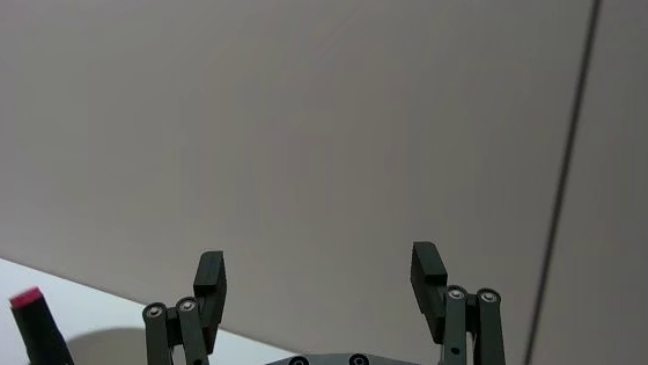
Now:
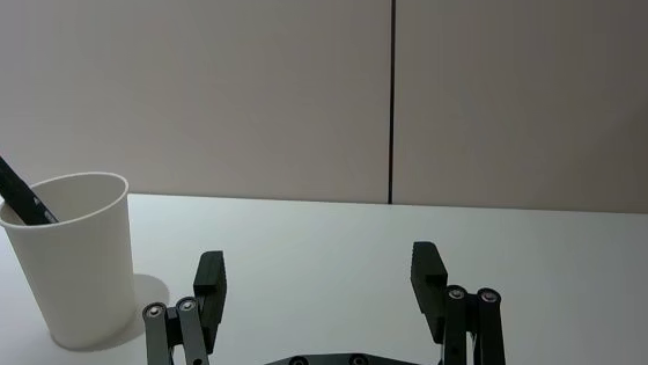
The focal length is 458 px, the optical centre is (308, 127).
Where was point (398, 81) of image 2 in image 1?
[554, 262]
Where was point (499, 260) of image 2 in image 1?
out of view
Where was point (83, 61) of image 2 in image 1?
[171, 157]
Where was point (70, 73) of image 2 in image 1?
[153, 166]
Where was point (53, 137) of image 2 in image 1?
[117, 231]
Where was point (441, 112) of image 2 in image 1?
[610, 316]
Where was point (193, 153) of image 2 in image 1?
[269, 288]
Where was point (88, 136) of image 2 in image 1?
[154, 239]
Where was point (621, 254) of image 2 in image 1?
out of view
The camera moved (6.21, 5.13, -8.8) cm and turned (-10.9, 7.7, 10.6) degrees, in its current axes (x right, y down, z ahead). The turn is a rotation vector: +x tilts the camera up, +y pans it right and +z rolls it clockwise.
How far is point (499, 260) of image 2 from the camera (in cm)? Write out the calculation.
Match in image 1: out of view, so can't triangulate
Depth ≈ 44.4 cm
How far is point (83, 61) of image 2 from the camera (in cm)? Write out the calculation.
Match in image 1: (171, 157)
Lens distortion: small
Without the rotation = (171, 157) rotated by (10.9, -7.7, -10.6) degrees = (101, 101)
Parallax in y = 101 - 61 = 40 px
Pixels from centre = 101 - 127 = -26 px
Depth = (focal length · move down - pixels from centre · move ahead) / parallax = (458 · 5.13 - (-26) · (-8.8)) / 40 = (2349.54 - 228.8) / 40 = 2120.74 / 40 = 53.0 cm
